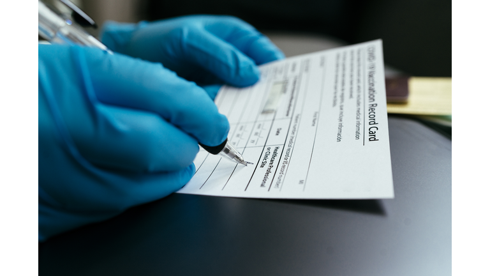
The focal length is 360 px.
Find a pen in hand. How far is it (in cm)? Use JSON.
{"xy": [226, 152], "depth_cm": 14.2}
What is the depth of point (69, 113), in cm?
11.9
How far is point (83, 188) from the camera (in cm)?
12.6
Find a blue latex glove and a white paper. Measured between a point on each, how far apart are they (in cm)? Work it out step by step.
Blue latex glove: at (113, 135), depth ≈ 12.0 cm
White paper: at (305, 130), depth ≈ 15.5 cm
Difference across the image ≈ 7.0 cm
Depth difference = 15.5 - 12.0 = 3.5 cm
Distance = √(difference across the image² + depth difference²) = √(7.0² + 3.5²) = 7.8 cm
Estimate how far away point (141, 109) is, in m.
0.130
